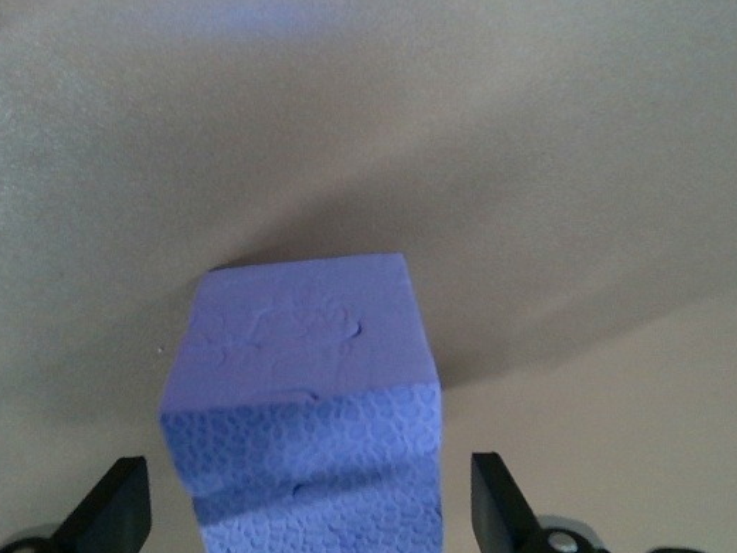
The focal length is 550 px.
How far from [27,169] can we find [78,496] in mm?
128

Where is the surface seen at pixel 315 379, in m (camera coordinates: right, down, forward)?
(-0.011, 0.022, 0.116)

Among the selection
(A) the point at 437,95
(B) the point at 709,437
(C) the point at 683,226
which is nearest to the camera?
(A) the point at 437,95

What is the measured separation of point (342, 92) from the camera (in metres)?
0.14

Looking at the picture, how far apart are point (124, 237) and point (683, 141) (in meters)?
0.16

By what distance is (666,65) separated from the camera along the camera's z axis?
0.14 metres

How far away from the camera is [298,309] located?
5.45 inches

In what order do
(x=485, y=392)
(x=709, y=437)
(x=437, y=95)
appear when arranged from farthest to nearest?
1. (x=709, y=437)
2. (x=485, y=392)
3. (x=437, y=95)

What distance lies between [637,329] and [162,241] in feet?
0.50

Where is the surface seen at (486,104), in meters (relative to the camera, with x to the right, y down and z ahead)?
(0.031, -0.045, 0.142)

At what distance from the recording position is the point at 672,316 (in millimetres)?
183

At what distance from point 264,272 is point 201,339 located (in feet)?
0.10

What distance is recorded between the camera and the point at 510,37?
13.5 cm

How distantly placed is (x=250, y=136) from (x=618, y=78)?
0.317 ft

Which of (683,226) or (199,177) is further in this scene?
(683,226)

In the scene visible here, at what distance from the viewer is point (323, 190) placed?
0.15 meters

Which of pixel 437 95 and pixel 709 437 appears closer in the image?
pixel 437 95

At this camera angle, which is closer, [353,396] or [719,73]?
[353,396]

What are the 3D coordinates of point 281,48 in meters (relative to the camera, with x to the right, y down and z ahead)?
(-0.021, -0.055, 0.131)

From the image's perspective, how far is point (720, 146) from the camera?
0.15 metres

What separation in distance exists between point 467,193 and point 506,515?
0.08 m

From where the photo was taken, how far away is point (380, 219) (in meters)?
0.16

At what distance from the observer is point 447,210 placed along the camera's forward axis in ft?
0.51
